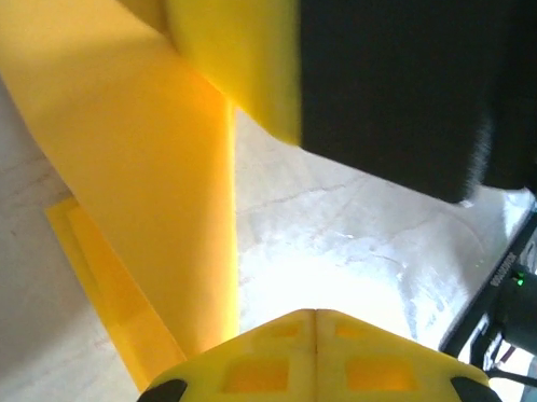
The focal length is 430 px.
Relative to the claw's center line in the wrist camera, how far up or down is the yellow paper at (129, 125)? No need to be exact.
4 centimeters up
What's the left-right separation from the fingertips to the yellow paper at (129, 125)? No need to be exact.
4 centimeters left
